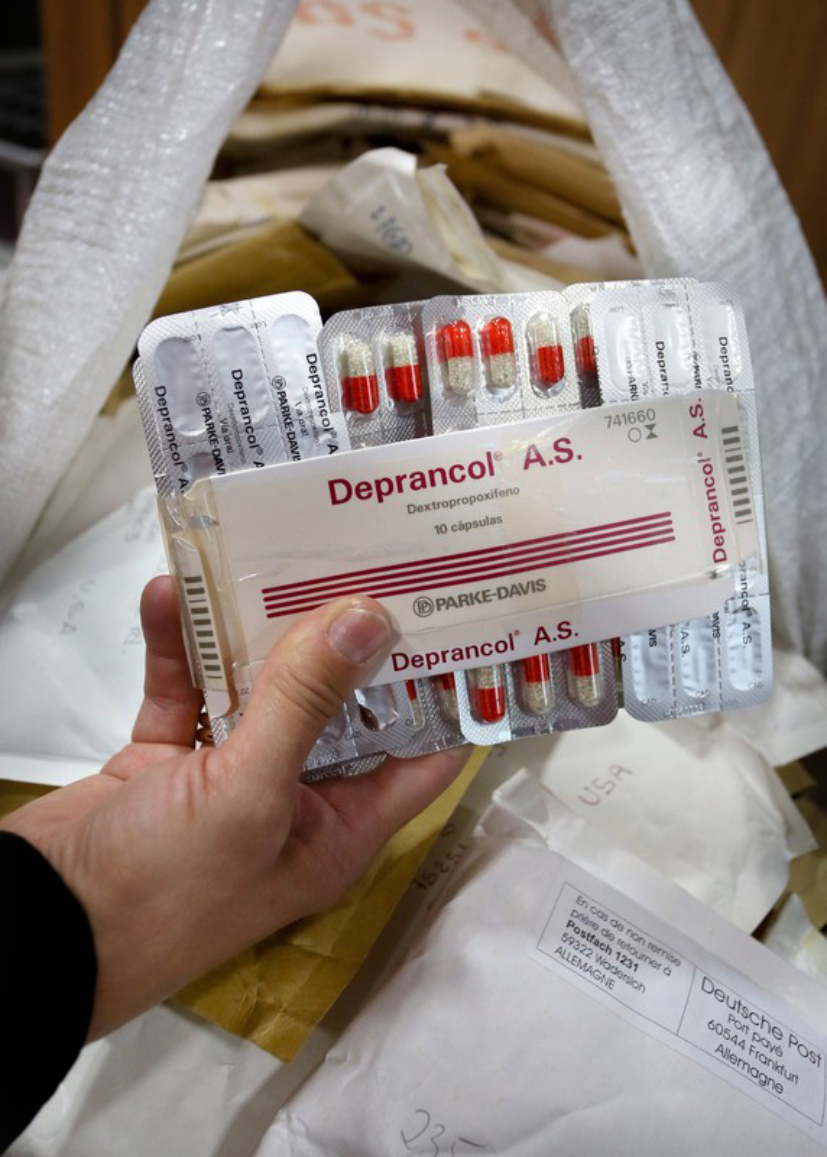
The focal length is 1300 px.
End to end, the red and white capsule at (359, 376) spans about 2 cm.
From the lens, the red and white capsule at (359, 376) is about 33 cm away.
